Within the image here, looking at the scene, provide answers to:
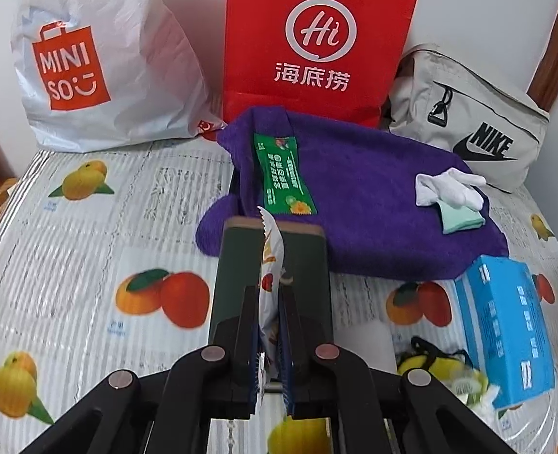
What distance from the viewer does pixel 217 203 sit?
260mm

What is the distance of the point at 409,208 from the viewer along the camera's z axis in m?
0.35

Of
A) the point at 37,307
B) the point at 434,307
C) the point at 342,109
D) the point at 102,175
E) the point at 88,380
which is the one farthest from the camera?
the point at 342,109

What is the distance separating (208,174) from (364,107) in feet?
0.76

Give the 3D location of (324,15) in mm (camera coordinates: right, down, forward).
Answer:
(56, -243, 278)

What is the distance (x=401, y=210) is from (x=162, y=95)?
0.31 m

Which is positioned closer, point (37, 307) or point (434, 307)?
point (37, 307)

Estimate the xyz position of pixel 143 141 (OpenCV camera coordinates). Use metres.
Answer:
(-0.165, -0.103, 0.325)

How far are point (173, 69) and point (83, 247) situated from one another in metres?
0.21

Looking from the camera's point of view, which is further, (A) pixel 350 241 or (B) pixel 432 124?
(B) pixel 432 124

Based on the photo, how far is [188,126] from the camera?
344mm

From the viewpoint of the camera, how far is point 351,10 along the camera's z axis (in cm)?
27.1

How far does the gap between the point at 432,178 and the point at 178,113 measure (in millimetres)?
332

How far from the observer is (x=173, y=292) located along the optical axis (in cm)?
23.9

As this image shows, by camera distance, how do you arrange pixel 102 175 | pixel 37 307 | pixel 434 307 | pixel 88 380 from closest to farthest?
pixel 88 380 < pixel 37 307 < pixel 434 307 < pixel 102 175

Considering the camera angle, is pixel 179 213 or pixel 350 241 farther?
pixel 179 213

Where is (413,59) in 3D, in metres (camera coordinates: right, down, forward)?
(0.213, -0.260, 0.379)

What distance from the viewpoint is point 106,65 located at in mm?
221

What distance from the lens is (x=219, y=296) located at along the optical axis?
184mm

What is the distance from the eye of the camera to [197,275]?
0.835 ft

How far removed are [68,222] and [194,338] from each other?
185 millimetres

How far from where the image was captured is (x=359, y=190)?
0.35 m

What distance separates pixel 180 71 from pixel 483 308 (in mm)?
411
